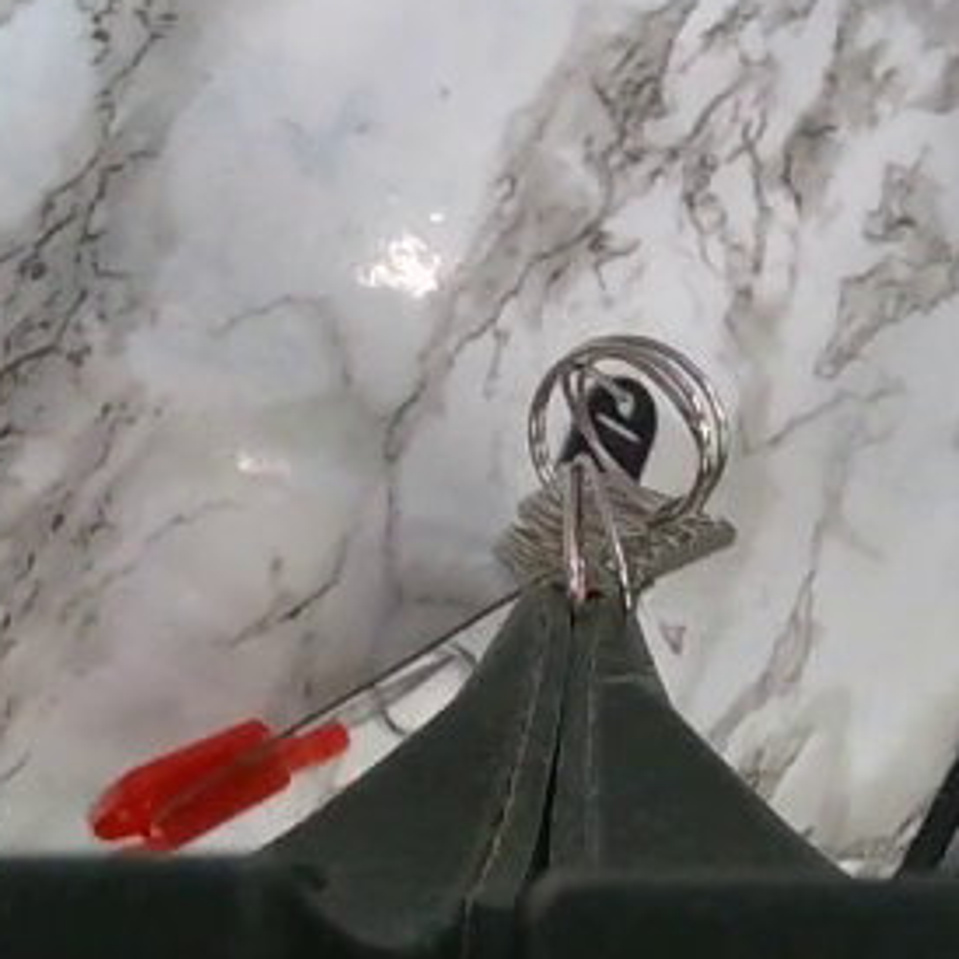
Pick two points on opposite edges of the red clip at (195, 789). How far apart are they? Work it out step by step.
Actual span ≈ 4.9 cm
Edges: (98, 838), (333, 721)
Apparent span = √((333 − 98)² + (838 − 721)²) = 263 px
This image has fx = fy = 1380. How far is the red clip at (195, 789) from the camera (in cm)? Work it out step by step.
Depth = focal length × actual span / apparent span = 1380 × 4.9 / 263 = 25.7 cm
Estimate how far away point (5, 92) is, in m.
0.239
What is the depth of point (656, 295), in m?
0.326
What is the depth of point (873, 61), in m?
0.369
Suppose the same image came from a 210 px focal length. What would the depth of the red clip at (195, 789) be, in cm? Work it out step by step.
Depth = focal length × actual span / apparent span = 210 × 4.9 / 263 = 3.9 cm
